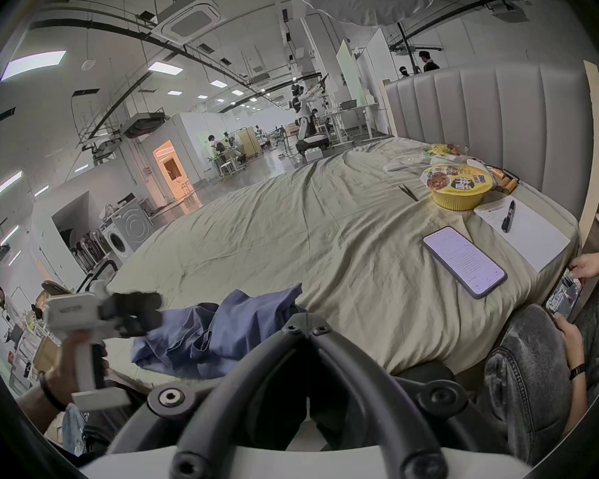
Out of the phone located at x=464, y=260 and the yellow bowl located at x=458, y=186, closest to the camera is the phone.
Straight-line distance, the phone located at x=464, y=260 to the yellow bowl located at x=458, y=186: 19cm.
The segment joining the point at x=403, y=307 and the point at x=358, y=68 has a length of 436cm.
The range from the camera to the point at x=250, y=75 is 548cm.
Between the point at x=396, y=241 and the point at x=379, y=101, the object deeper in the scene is the point at x=379, y=101.
